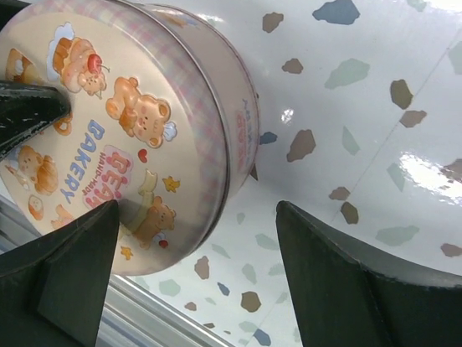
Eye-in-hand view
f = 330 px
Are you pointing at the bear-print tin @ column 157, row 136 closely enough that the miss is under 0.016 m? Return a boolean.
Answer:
False
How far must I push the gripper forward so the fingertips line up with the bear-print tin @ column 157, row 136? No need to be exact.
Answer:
1 cm
